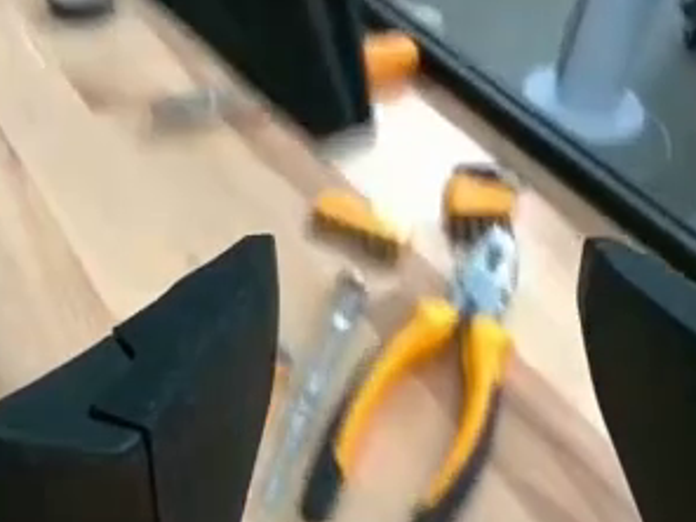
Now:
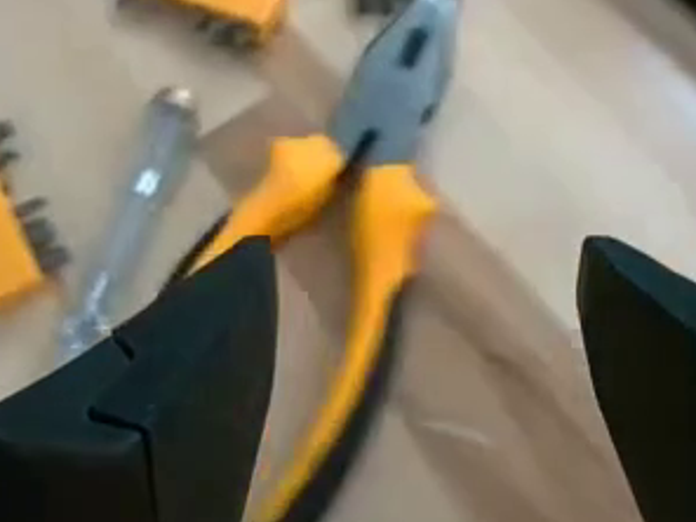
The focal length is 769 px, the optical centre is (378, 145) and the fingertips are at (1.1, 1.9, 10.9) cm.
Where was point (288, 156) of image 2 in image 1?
[424, 304]
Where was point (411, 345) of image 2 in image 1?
[503, 432]
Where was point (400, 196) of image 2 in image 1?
[493, 332]
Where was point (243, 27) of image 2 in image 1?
[387, 242]
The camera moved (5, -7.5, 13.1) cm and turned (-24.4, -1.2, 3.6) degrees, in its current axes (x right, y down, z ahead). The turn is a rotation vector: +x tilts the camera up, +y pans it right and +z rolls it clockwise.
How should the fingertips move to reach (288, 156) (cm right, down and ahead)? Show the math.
In image 1: (424, 304)
Lens distortion: small
Without the rotation = (424, 304) rotated by (24.4, 1.2, -3.6) degrees = (440, -32)
Disparity in y = -32 - 156 = -188 px
Pixels from centre = -32 - 145 = -177 px
Depth = (focal length * move down - pixels from centre * move ahead) / disparity = (769 * (-7.5) - (-177) * 13.1) / (-188) = (-5767.5 - (-2318.7)) / (-188) = -3448.8 / (-188) = 18.3 cm
Right of the camera = (x - centre x) * depth / focal length = (288 - 378) * 18.3 / 769 = -2.1 cm
Down from the camera = (y - centre y) * depth / focal length = (156 - 145) * 18.3 / 769 = 0.3 cm
From the fingertips = (right, down, depth) - fingertips = (-2.1, 0.3, 18.3) - (1.1, 1.9, 10.9) = (-3.2, -1.6, 7.4) cm
Between the fingers? no
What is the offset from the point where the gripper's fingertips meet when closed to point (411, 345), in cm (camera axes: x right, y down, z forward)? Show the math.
In image 1: (503, 432)
Lens distortion: small
Without the rotation = (503, 432) rotated by (24.4, 1.2, -3.6) degrees = (519, 84)
Disparity in y = 84 - 345 = -261 px
Pixels from centre = 84 - 145 = -61 px
Depth = (focal length * move down - pixels from centre * move ahead) / disparity = (769 * (-7.5) - (-61) * 13.1) / (-261) = (-5767.5 - (-799.1)) / (-261) = -4968.4 / (-261) = 19.0 cm
Right of the camera = (x - centre x) * depth / focal length = (411 - 378) * 19.0 / 769 = 0.8 cm
Down from the camera = (y - centre y) * depth / focal length = (345 - 145) * 19.0 / 769 = 4.9 cm
From the fingertips = (right, down, depth) - fingertips = (0.8, 4.9, 19.0) - (1.1, 1.9, 10.9) = (-0.3, 3.0, 8.1) cm
Between the fingers? no
